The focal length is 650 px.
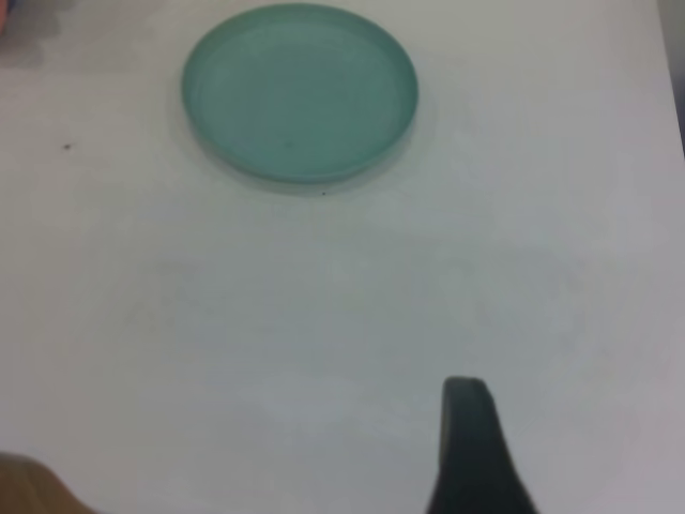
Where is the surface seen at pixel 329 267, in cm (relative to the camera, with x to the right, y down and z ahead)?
(-0.6, 0.4, 49.1)

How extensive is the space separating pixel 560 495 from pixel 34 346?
0.357 metres

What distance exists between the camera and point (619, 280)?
495mm

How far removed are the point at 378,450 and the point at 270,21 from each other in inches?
16.01

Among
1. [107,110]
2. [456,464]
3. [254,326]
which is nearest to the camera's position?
[456,464]

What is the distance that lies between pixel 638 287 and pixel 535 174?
123mm

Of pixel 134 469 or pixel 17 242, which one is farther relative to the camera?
pixel 17 242

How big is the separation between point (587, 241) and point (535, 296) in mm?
70

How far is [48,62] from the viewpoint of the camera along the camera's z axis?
0.589m

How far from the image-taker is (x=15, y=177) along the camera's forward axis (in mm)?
520

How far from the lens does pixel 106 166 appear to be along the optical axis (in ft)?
1.743

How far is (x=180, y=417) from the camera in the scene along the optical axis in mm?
425

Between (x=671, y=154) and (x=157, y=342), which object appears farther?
(x=671, y=154)

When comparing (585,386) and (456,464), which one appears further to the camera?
(585,386)

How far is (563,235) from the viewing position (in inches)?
20.30

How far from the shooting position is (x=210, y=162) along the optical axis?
1.771 ft

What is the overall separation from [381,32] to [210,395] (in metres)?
0.367

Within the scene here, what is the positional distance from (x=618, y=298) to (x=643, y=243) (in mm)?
59

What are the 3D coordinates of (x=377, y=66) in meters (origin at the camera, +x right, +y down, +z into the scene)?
(0.037, -0.179, 0.598)

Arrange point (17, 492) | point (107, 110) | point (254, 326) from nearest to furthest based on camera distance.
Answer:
point (17, 492), point (254, 326), point (107, 110)

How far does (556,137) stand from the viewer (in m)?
0.570

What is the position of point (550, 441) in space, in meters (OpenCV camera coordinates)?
(0.139, 0.117, 0.428)

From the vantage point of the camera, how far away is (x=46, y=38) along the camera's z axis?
606 mm
